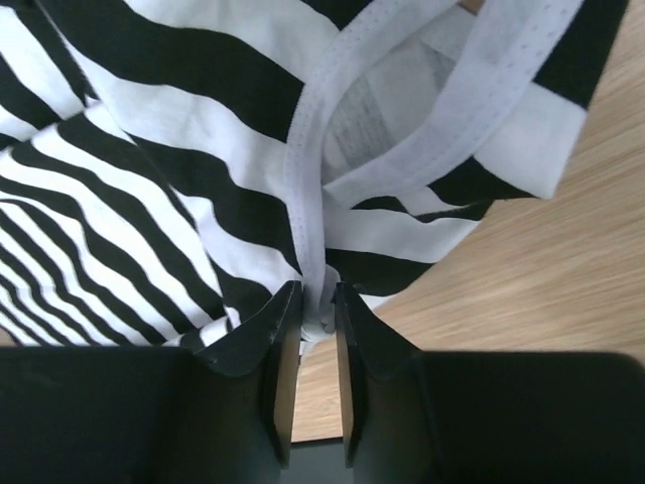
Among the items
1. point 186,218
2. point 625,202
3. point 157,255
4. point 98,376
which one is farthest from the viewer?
point 157,255

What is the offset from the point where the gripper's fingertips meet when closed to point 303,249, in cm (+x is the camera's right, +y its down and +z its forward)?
(-0.4, -1.5, -1.5)

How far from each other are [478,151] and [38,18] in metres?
0.160

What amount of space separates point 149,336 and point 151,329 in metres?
0.010

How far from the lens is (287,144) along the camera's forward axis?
12.2 centimetres

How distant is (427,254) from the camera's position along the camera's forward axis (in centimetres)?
13.8

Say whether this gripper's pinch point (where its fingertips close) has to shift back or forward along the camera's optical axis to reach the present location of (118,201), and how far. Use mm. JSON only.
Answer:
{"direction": "forward", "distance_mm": 38}

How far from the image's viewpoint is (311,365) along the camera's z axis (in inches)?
8.64

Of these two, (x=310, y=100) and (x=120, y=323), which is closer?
(x=310, y=100)

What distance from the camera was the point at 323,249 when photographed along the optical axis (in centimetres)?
13.5

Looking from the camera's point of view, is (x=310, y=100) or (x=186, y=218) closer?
(x=310, y=100)

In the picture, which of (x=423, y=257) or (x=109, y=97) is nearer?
(x=109, y=97)

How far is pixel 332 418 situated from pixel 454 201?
0.180 meters

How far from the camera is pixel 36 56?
0.506 ft

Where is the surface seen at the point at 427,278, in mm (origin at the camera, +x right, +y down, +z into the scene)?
(41, 15, 156)

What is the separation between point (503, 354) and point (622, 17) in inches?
3.69

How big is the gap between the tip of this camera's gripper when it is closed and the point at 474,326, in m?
0.067

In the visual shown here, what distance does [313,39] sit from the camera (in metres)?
0.108

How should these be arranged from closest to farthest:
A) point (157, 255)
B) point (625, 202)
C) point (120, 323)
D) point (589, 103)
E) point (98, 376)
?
point (98, 376) → point (589, 103) → point (625, 202) → point (157, 255) → point (120, 323)

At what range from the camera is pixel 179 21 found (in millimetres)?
108

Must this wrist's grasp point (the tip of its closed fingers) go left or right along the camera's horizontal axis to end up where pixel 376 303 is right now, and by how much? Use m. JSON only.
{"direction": "right", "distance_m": 0.024}

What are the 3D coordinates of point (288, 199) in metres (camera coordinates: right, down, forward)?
(-0.012, -0.014, 0.129)

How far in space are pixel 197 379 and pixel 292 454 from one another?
0.286 meters

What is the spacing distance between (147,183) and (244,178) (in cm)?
6.6

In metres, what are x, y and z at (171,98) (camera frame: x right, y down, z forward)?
(-0.046, -0.043, 0.119)

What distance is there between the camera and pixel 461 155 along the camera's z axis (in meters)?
0.104

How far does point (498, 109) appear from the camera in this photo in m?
0.094
